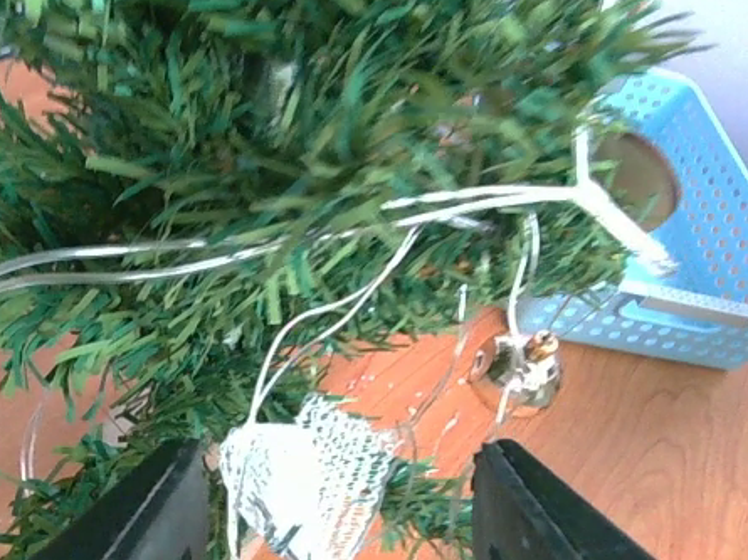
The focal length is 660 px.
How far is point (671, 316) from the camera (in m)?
0.449
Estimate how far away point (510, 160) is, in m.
0.121
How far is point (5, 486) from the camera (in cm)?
32.5
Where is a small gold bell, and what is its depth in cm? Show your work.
Pixel: (526, 370)
Opposite edges: (469, 379), (560, 372)
Apparent size = √((560 - 469)² + (379 - 372)²) = 91 px
Actual size ≈ 3.8 cm
Distance from the camera = focal length · actual size / apparent size = 660 · 3.8 / 91 = 27.6 cm
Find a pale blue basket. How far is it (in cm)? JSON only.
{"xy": [747, 274], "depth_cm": 51.3}
